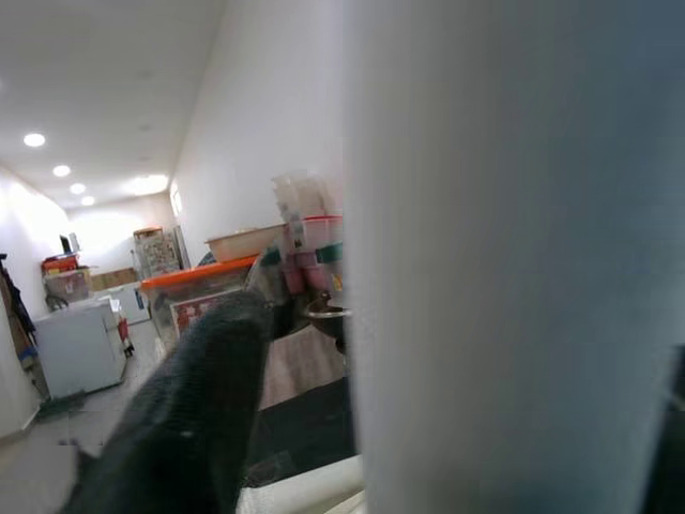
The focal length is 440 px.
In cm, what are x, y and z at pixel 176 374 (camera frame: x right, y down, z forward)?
(-2.6, 1.9, 6.9)

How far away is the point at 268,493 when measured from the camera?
491 millimetres

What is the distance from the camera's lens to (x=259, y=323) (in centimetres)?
8.5

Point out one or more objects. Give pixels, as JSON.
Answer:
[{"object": "leg", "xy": [503, 258]}]

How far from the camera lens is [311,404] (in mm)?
858

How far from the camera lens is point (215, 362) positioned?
7.2 cm

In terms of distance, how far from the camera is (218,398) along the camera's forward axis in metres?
0.069

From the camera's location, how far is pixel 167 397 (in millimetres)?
65

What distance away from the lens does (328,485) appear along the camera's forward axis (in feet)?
1.679

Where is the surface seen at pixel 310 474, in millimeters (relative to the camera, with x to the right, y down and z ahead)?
(-36, 263, 521)

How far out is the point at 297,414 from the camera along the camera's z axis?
0.834 meters
